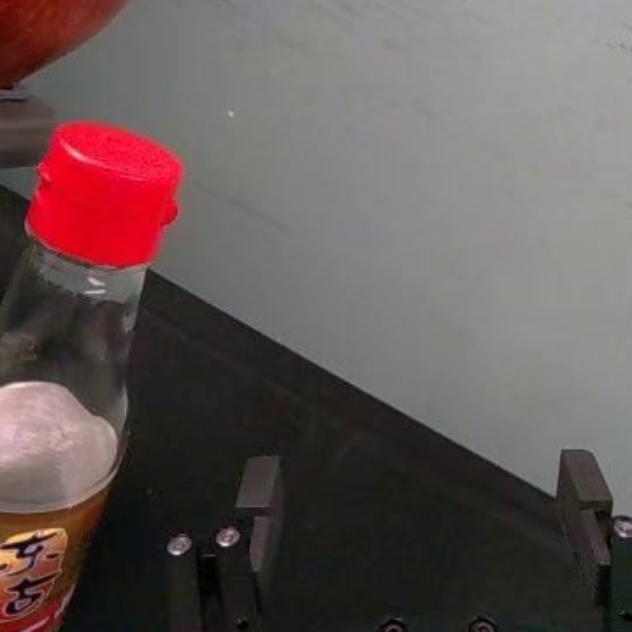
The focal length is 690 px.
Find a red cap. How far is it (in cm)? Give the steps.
Pixel: (102, 206)
Edge pixels: (40, 180), (176, 212)
Span in pixels = √((176 - 40)² + (212 - 180)²) = 140 px
Real span ≈ 3.0 cm
Depth = focal length · real span / span in pixels = 690 · 3.0 / 140 = 14.8 cm
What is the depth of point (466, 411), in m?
0.755
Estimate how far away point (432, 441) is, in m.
0.404
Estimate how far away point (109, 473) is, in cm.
17.7
